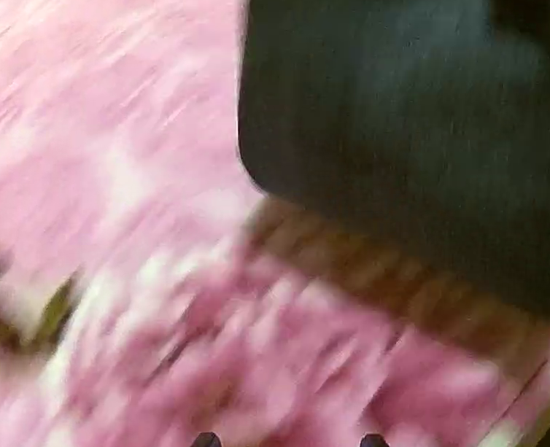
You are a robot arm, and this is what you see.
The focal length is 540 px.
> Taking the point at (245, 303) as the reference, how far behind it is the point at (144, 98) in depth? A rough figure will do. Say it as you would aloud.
Thirteen centimetres.
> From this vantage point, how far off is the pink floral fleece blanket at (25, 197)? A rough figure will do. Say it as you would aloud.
Thirty-five centimetres.
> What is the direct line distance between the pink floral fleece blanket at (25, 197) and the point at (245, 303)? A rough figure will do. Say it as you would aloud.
Eighteen centimetres.
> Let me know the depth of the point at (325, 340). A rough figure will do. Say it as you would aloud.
Twenty-six centimetres.
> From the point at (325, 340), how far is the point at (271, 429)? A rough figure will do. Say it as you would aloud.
Five centimetres.
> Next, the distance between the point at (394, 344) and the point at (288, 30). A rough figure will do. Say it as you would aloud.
Sixteen centimetres.
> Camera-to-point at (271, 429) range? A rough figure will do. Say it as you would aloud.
Twenty-three centimetres.
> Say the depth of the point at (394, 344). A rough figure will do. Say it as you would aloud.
Twenty-six centimetres.
